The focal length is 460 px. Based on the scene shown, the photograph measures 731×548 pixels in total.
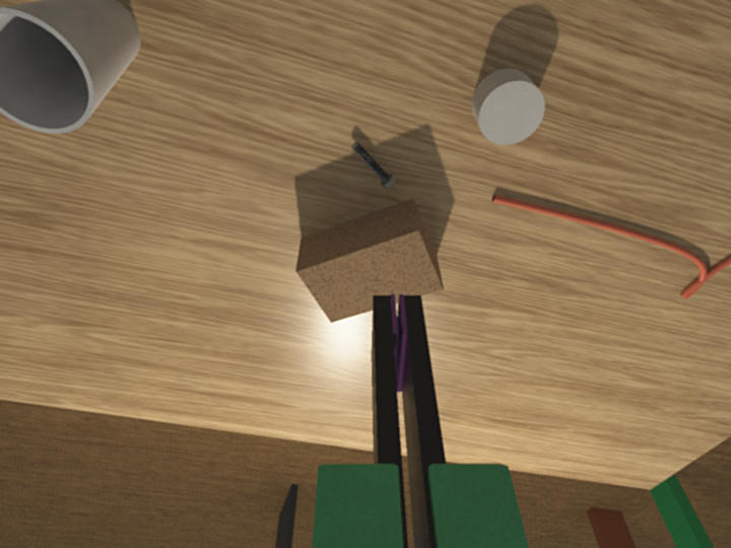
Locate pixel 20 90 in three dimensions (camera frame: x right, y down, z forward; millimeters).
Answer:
(-216, -115, 288)

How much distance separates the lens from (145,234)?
46.2 cm

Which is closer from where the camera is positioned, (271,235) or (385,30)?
(385,30)

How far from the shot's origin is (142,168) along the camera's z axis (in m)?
0.415

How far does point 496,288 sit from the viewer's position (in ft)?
1.687

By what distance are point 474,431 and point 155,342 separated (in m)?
0.476

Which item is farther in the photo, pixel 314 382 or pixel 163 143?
pixel 314 382

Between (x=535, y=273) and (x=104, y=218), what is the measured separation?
446mm

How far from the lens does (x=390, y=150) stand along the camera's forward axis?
1.331 feet

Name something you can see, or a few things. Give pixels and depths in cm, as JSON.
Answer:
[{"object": "bolt", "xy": [375, 166], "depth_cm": 40.5}, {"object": "cup", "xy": [51, 70], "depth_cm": 31.2}, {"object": "box", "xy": [369, 261], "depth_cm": 41.9}, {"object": "cylinder", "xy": [508, 107], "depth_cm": 35.2}]

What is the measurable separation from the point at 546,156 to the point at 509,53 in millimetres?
100

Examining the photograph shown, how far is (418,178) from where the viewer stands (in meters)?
0.423

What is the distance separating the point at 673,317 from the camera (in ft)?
1.794

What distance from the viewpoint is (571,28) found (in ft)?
1.127

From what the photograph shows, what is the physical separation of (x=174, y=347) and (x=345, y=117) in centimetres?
36.7

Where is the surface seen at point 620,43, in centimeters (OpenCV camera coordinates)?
(19.4, -17.6, 35.0)

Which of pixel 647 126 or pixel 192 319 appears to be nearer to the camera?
pixel 647 126

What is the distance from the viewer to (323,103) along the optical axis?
37.8cm
